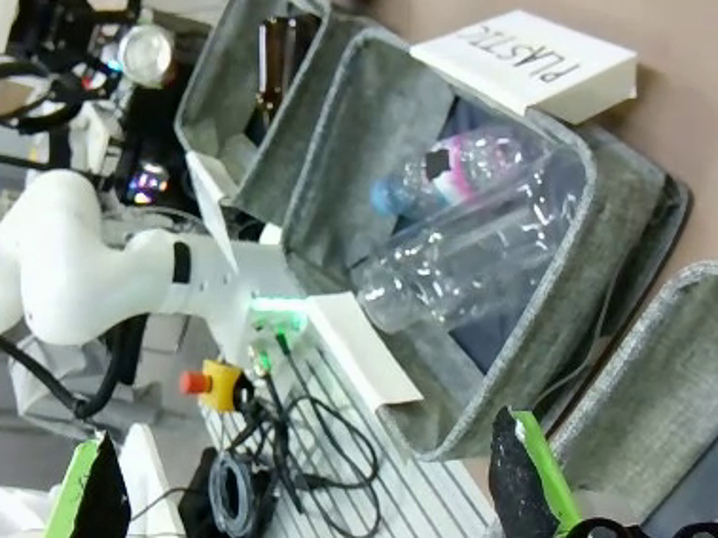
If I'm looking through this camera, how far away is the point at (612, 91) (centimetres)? 41.3 centimetres
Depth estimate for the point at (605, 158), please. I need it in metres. 0.371 metres
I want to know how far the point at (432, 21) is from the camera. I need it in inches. 24.5 inches
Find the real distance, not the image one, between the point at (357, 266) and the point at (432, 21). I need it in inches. 9.5 inches
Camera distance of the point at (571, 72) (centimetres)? 40.2 centimetres
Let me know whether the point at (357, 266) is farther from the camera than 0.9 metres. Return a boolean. false
